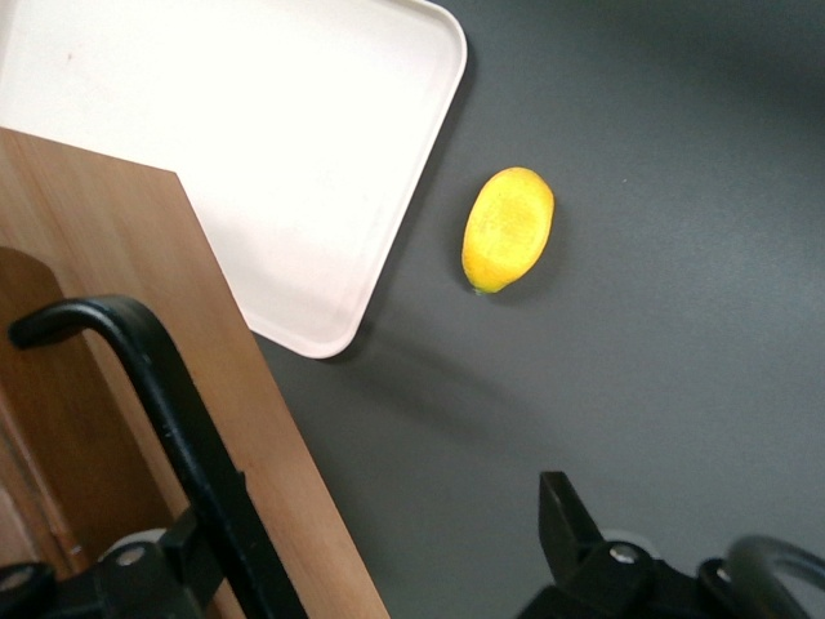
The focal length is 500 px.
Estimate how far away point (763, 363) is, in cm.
34.3
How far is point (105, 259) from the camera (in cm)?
16.7
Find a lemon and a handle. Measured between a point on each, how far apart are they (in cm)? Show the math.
Lemon: pixel (507, 228), depth ≈ 32.1 cm
Handle: pixel (154, 373), depth ≈ 11.2 cm
Gap across the image ≈ 13.5 cm
Depth gap = 32.1 - 11.2 = 20.9 cm
Distance = sqrt(gap across the image^2 + depth gap^2) = sqrt(13.5^2 + 20.9^2) = 24.9 cm
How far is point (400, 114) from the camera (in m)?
0.360
